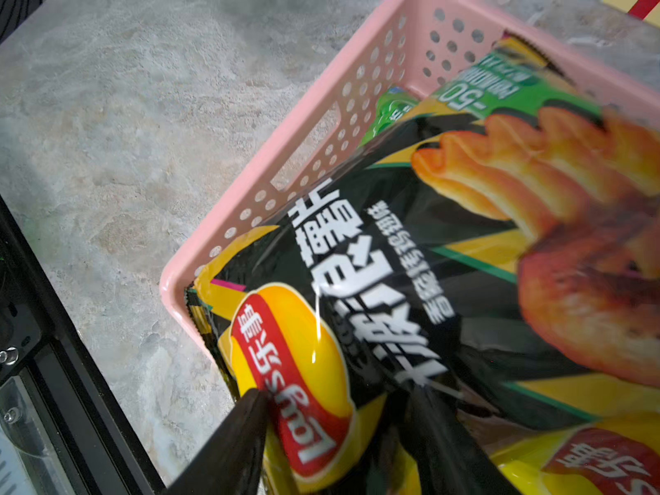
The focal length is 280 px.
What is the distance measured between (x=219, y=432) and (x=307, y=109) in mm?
170

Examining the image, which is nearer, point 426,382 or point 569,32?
point 426,382

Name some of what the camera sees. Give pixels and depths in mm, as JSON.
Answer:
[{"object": "black-and-yellow bag", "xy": [401, 279], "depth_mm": 85}]

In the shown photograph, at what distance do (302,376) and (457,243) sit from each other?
0.06 meters

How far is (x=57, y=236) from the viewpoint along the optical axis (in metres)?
0.29

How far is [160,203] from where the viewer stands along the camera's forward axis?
10.92 inches

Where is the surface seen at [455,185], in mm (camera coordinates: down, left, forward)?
(-20, -43, 93)

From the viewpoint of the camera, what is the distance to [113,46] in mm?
330

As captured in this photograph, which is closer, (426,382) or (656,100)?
(426,382)

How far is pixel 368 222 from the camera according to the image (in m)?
0.09

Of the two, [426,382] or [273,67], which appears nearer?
[426,382]

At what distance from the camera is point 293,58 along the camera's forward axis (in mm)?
273

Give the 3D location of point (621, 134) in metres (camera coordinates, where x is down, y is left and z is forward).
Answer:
(-0.037, -0.102, 0.095)

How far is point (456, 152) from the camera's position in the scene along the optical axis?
3.84 inches

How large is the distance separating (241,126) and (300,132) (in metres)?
0.12

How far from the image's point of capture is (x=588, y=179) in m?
0.09

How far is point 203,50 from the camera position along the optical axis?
0.30m

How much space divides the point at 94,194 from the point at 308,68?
25.5 centimetres
